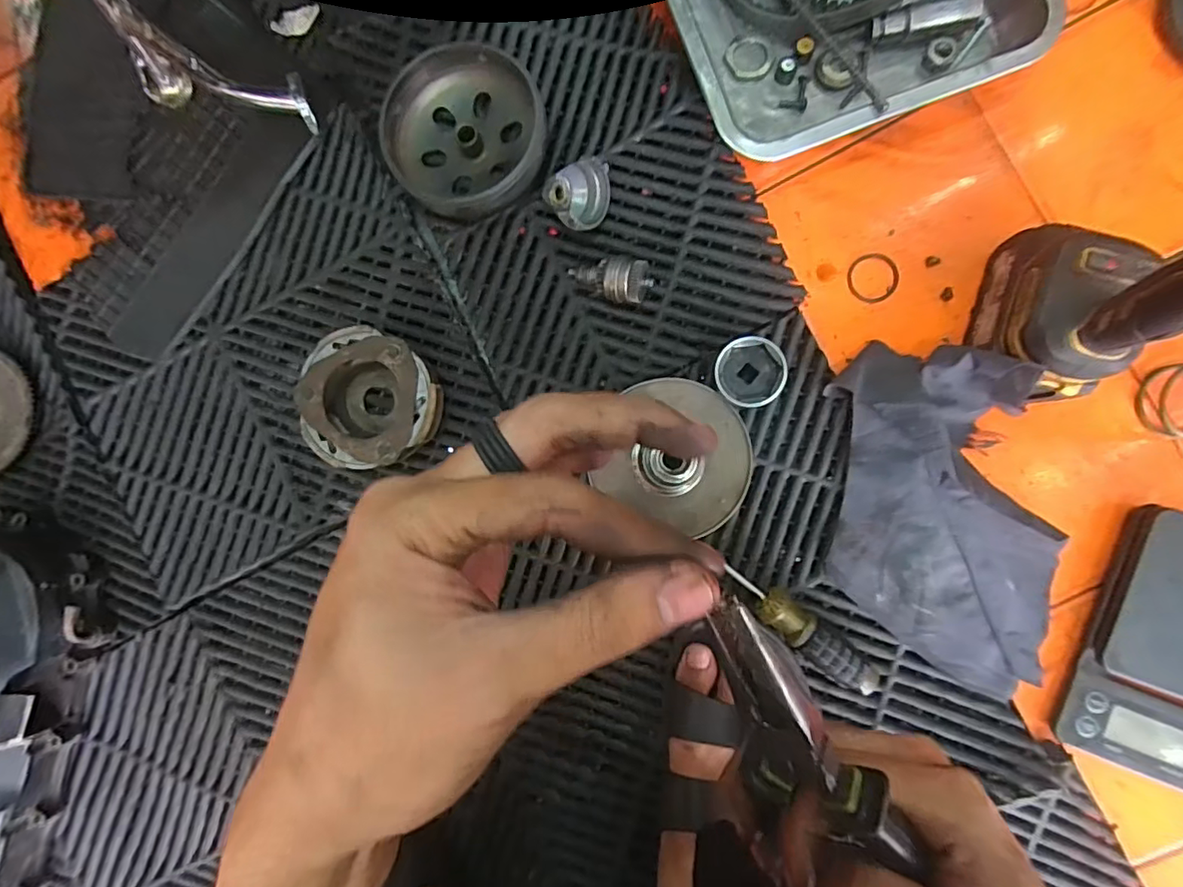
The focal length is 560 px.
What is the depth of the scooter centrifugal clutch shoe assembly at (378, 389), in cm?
46.8
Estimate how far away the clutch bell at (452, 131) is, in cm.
47.2
